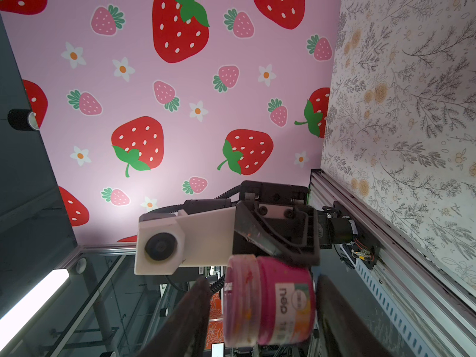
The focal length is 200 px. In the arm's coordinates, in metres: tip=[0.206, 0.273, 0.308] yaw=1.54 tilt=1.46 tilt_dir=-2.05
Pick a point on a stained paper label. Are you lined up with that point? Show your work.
Stained paper label: pixel (294, 304)
Where the gripper would land if lowered straight down: right of the image
Offset right in the image ≈ 0.014 m, after correcting for the viewing angle (in raw pixels, the point is left of the landing spot)
Offset up in the image ≈ 0.001 m
Image right, in the arm's axes = (cos(yaw), sin(yaw)) = (cos(1.54), sin(1.54)) = (0.031, 1.000)
Image up, in the arm's axes = (-sin(yaw), cos(yaw)) = (-1.000, 0.031)
Move = offset right × image right + offset up × image up = 0.014 × (0.031, 1.000) + 0.001 × (-1.000, 0.031) = (-0.001, 0.014) m
New position = tip + move = (0.206, 0.273) + (-0.001, 0.014) = (0.205, 0.287) m
Distance to move = √((-0.001)² + 0.014²) = 0.014 m
Lined up (within 0.02 m)? 0.014 < 0.02, so yes
